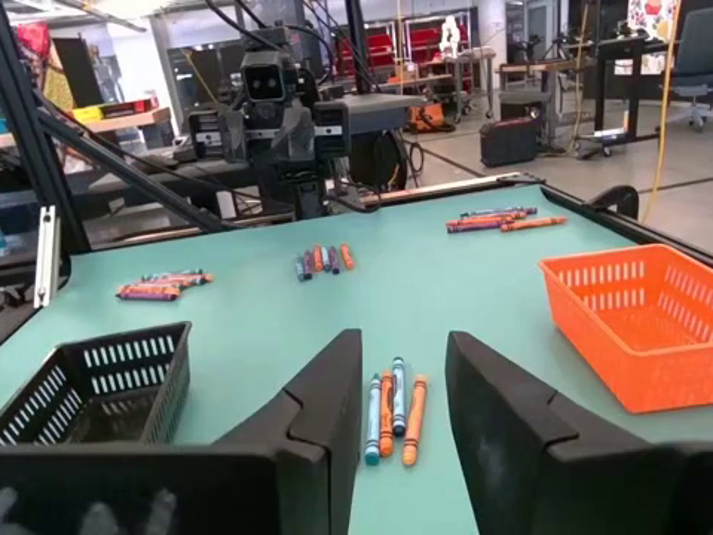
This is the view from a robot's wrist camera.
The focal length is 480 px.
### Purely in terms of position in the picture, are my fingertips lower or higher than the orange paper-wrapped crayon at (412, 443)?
higher

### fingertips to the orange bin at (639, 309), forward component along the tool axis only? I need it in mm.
274

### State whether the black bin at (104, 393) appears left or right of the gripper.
left

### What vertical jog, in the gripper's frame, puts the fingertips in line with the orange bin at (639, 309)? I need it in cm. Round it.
down 12

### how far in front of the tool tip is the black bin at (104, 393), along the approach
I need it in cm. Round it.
24

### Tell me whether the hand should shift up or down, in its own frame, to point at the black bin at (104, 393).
down

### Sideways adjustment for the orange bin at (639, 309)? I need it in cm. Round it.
right 23

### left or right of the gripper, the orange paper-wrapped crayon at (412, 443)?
right

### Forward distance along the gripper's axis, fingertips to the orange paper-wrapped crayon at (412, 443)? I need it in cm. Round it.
15

